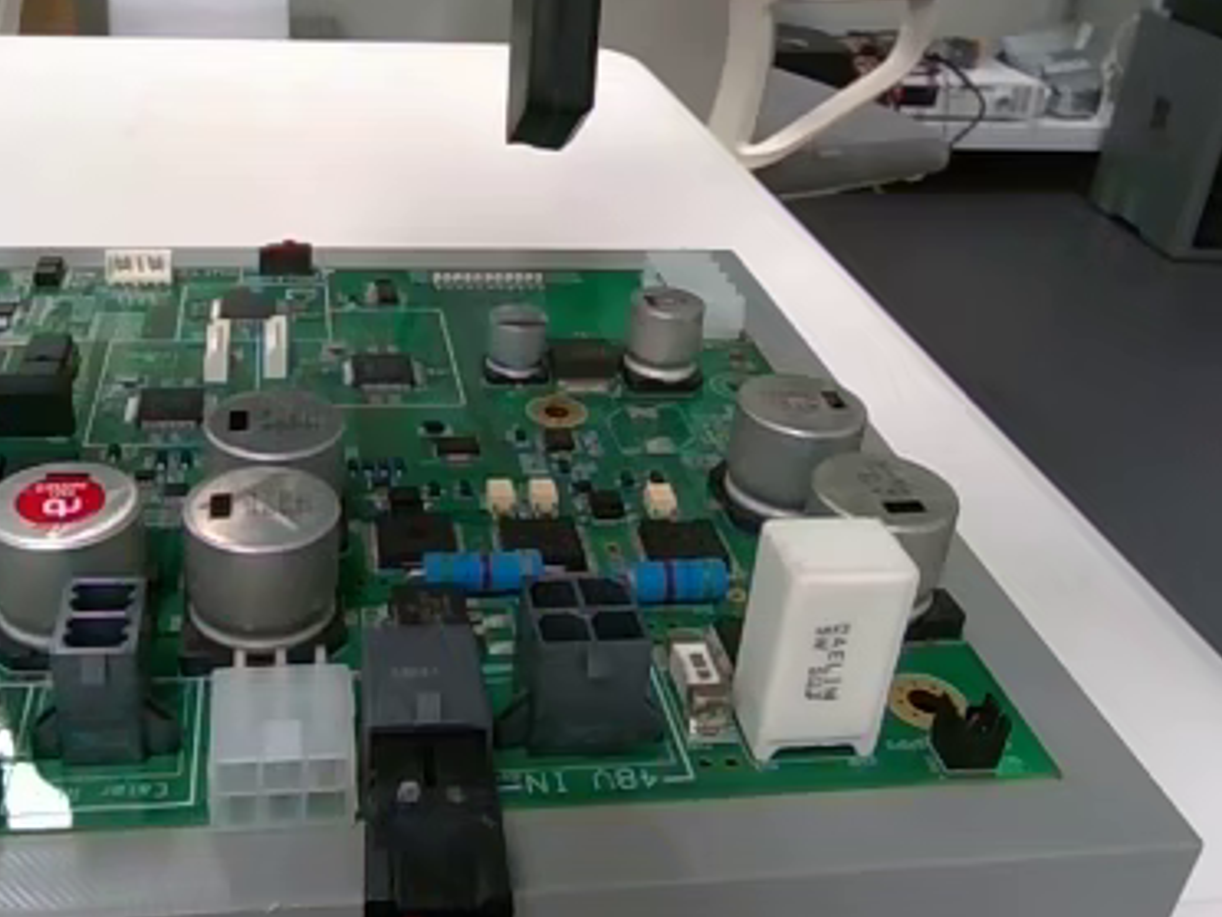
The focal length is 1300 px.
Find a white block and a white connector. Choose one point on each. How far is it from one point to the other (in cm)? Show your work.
White block: pixel (826, 642), depth ≈ 13.3 cm
White connector: pixel (280, 764), depth ≈ 12.4 cm
Difference across the image ≈ 5.6 cm
Depth difference = 13.3 − 12.4 = 0.9 cm
Straight-line distance = √(difference across the image² + depth difference²) = √(5.6² + 0.9²) = 5.7 cm
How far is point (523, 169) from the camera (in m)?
0.790
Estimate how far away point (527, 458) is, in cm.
19.3
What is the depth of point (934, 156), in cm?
185.5
